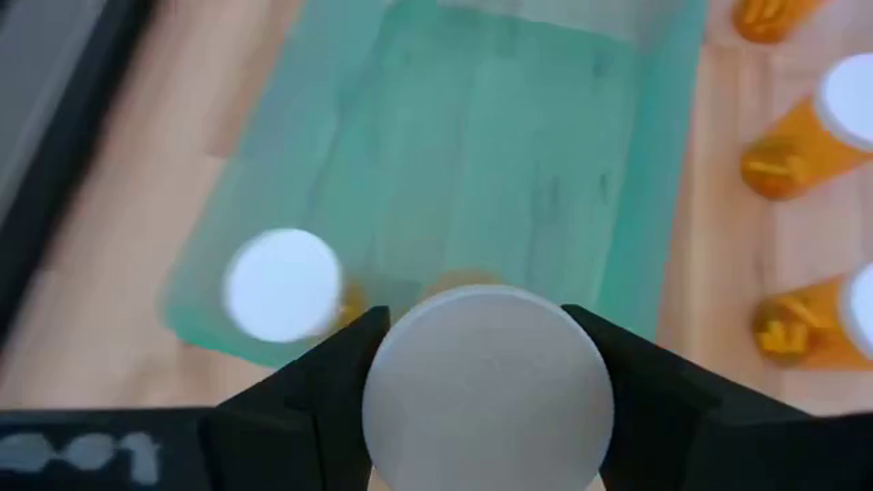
Operator: If the image were flipped left-to-right, on which side of the white cap at (283,277) would the bottle at (813,321) be, right or left?
Robot: Left.
Operator: Which direction in the picture, left or right, would the bottle at (813,321) travel if it were pushed directly away from the gripper?
Robot: Right.
Operator: A puck slides from the white cap at (283,277) horizontally toward the left border of the image. Will it go over the image's central vertical line?
Robot: No.
